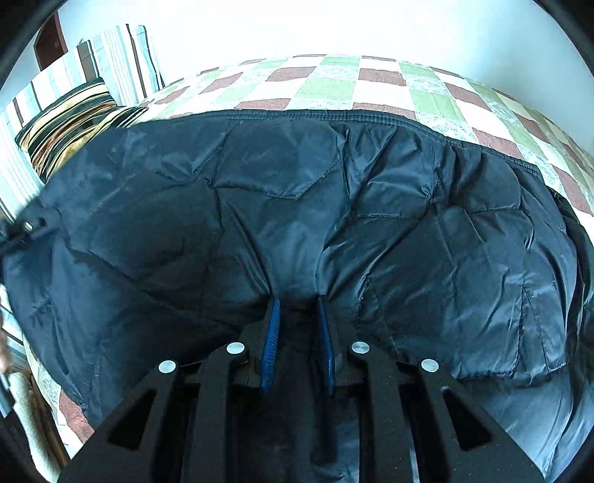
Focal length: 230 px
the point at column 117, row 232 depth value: 14 cm
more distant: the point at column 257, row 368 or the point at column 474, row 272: The point at column 474, row 272
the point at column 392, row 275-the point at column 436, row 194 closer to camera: The point at column 392, row 275
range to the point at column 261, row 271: 13 cm
